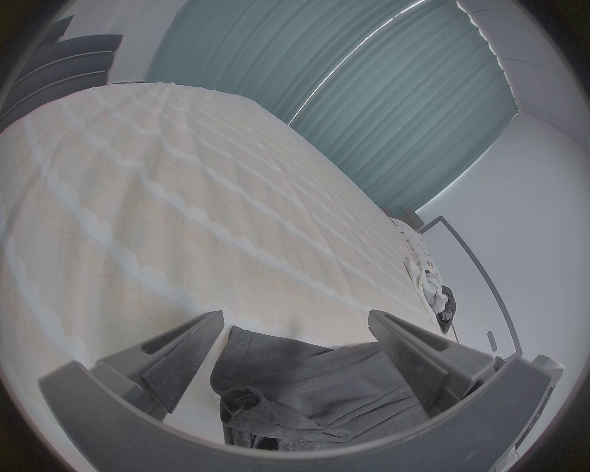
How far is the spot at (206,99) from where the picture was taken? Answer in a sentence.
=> The spot at (206,99) lies at roughly 37.4 centimeters from the camera.
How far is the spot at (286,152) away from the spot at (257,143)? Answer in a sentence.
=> The Euclidean distance from the spot at (286,152) to the spot at (257,143) measures 12.5 centimeters.
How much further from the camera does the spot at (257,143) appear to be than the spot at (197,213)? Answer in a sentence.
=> Relative to the camera, the spot at (257,143) is deeper than the spot at (197,213) by 22.0 centimeters.
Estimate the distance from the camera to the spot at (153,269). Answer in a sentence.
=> In camera coordinates, the spot at (153,269) has a depth of 9.5 centimeters.
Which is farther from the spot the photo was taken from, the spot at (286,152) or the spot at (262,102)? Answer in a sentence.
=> In terms of distance to the camera, between the spot at (286,152) and the spot at (262,102) the larger belongs to the spot at (262,102).
